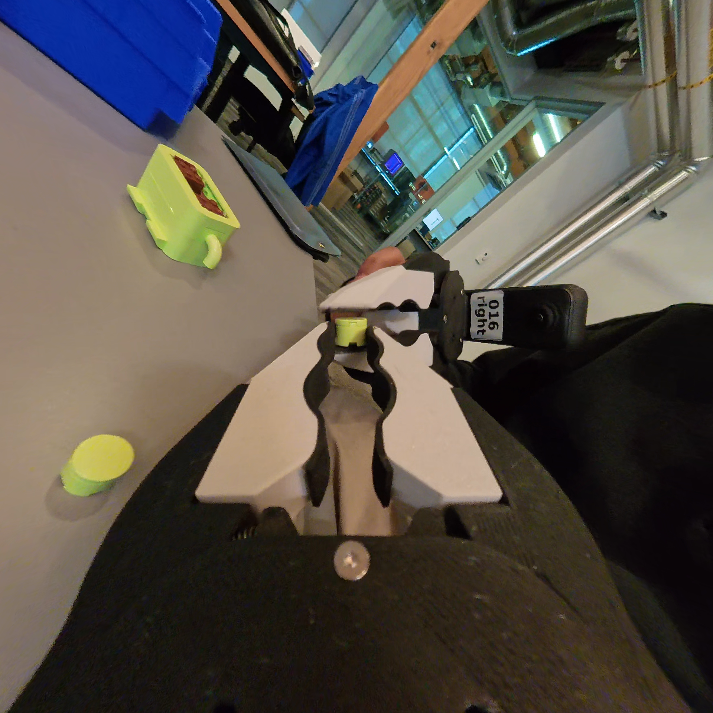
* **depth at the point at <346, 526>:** 17.7 cm
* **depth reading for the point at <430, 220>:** 428.9 cm
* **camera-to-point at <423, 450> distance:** 7.4 cm
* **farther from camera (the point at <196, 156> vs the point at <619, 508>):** the point at <196, 156>
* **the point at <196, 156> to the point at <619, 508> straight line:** 48.9 cm
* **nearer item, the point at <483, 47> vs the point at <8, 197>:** the point at <8, 197>
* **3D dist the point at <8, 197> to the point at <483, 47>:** 569.4 cm
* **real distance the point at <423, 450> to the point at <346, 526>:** 13.1 cm
